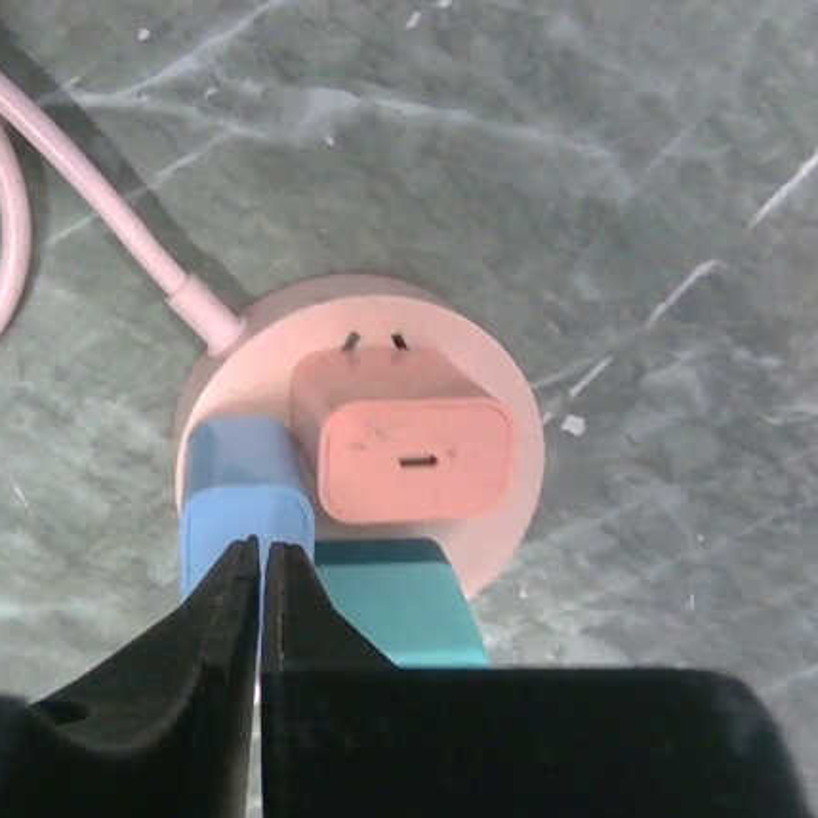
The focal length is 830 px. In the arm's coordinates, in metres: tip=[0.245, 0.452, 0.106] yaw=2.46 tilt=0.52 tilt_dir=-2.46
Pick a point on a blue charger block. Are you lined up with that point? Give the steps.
Blue charger block: at (246, 500)
Going straight down, the gripper lands at: (257, 498)
Error right in the picture ≈ -0.002 m
Error up in the picture ≈ 0.000 m
Picture right, in the arm's axes = (cos(yaw), sin(yaw)) = (cos(2.46), sin(2.46)) = (-0.777, 0.630)
Picture up, in the arm's axes = (-sin(yaw), cos(yaw)) = (-0.630, -0.777)
Move = error right × picture right + error up × picture up = -0.002 × (-0.777, 0.630) + 0.000 × (-0.630, -0.777) = (0.002, -0.001) m
New position = tip + move = (0.245, 0.452) + (0.002, -0.001) = (0.247, 0.451) m
Distance to move = √(0.002² + (-0.001)²) = 0.002 m
Lined up (within 0.02 m)? 0.002 < 0.02, so yes
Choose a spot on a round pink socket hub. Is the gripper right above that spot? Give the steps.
Round pink socket hub: at (327, 309)
Going straight down, the gripper lands at: (257, 498)
Error right in the picture ≈ 0.021 m
Error up in the picture ≈ 0.031 m
Picture right, in the arm's axes = (cos(yaw), sin(yaw)) = (cos(2.46), sin(2.46)) = (-0.777, 0.630)
Picture up, in the arm's axes = (-sin(yaw), cos(yaw)) = (-0.630, -0.777)
Move = error right × picture right + error up × picture up = 0.021 × (-0.777, 0.630) + 0.031 × (-0.630, -0.777) = (-0.036, -0.011) m
New position = tip + move = (0.245, 0.452) + (-0.036, -0.011) = (0.209, 0.441) m
Distance to move = √((-0.036)² + (-0.011)²) = 0.038 m
Lined up (within 0.02 m)? 0.038 ≥ 0.02, so no
